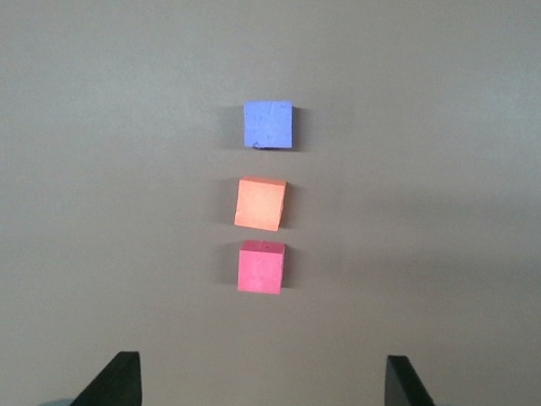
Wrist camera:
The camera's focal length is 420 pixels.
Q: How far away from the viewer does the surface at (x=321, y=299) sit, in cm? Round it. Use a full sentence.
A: The distance between the lens and the surface at (x=321, y=299) is 64 cm.
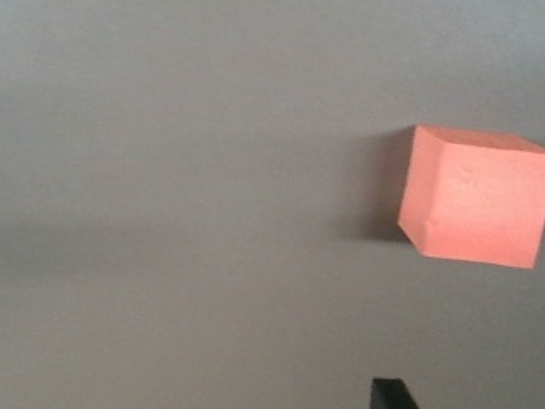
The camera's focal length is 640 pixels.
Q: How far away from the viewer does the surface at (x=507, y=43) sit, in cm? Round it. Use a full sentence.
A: The distance between the lens and the surface at (x=507, y=43) is 37 cm.
